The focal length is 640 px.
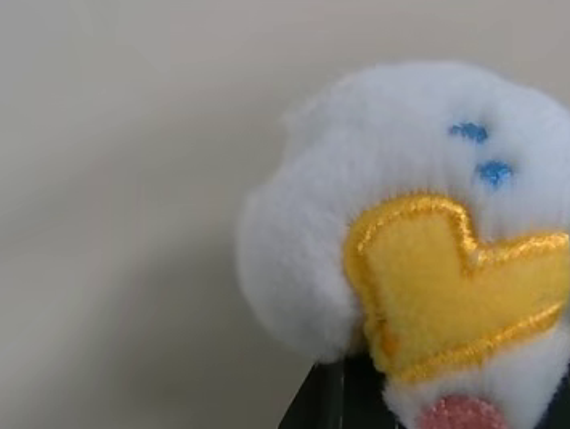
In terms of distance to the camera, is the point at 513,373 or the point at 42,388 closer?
the point at 513,373

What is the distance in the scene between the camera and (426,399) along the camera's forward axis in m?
0.062

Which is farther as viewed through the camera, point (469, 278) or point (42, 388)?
point (42, 388)

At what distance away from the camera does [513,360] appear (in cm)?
6.1

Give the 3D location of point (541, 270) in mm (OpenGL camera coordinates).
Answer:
(27, -6, -63)

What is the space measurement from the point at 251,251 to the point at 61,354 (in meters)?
0.059

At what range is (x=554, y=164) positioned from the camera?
6.9 cm

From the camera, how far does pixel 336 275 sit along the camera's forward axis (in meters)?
0.067

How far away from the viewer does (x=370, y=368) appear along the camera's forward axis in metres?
0.071

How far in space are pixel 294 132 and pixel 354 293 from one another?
22mm

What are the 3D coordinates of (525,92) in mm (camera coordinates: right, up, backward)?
(30, 15, -76)

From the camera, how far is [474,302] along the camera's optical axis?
6.3 cm

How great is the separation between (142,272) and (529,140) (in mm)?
76

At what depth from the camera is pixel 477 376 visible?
6.1 centimetres

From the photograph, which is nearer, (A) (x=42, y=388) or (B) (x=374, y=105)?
(B) (x=374, y=105)

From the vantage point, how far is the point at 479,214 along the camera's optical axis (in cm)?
6.5

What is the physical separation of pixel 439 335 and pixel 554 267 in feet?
0.047

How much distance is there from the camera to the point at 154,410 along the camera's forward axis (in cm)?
10.6

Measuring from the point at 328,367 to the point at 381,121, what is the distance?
0.095ft

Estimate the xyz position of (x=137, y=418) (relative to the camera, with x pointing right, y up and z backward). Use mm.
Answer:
(-24, -34, -106)
